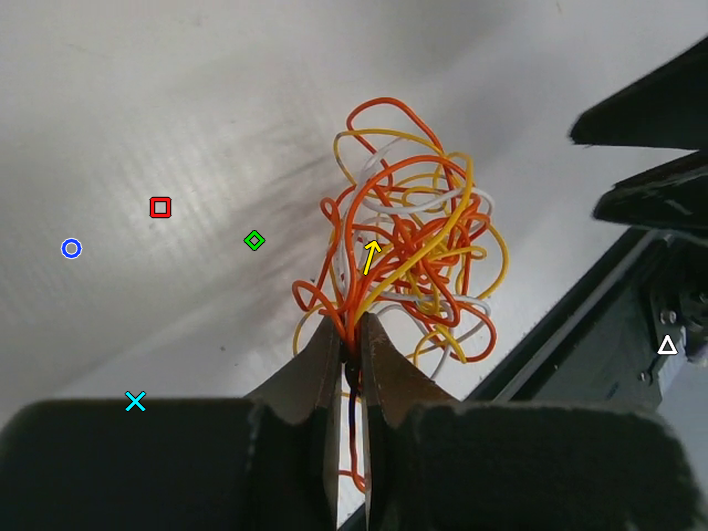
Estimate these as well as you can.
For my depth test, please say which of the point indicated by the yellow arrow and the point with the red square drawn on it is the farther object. the point indicated by the yellow arrow
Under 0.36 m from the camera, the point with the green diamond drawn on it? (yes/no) yes
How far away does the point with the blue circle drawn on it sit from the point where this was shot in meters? about 0.129 m
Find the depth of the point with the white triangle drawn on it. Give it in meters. about 0.375 m
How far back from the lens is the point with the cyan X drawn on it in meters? about 0.034 m
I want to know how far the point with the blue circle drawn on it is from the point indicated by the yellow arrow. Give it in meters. about 0.103 m
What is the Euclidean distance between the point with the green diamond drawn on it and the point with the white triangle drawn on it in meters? about 0.383 m
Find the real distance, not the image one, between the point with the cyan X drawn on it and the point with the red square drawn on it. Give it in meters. about 0.122 m
